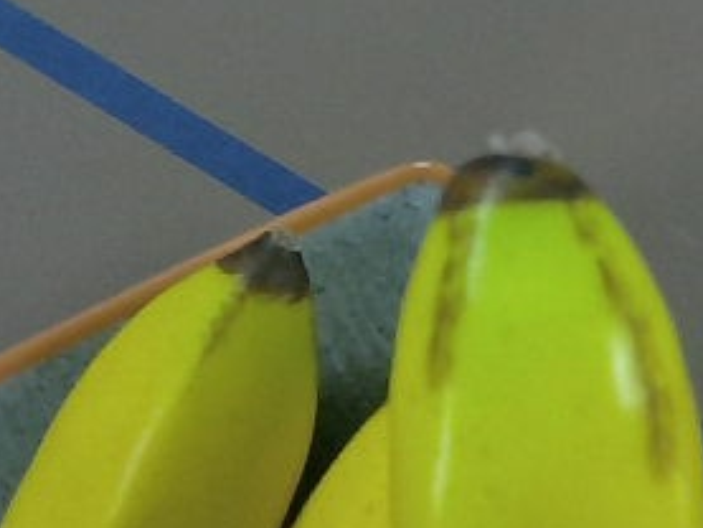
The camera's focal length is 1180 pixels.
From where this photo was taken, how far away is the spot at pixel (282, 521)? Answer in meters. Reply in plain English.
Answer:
Looks like 0.202 metres.
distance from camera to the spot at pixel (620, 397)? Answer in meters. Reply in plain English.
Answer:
Its depth is about 0.121 metres.
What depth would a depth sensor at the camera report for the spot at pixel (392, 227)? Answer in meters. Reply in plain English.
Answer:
Roughly 0.198 metres from the viewpoint.
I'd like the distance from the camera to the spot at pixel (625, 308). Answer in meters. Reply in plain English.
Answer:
It's roughly 0.124 metres from the lens.
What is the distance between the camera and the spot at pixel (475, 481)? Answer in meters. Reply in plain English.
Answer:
Depth: 0.120 metres.
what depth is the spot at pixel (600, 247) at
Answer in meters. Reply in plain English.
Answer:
About 0.127 metres.
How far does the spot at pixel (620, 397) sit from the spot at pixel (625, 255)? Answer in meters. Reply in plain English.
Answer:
About 0.017 metres apart.
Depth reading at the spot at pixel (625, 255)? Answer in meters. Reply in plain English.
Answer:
About 0.129 metres.
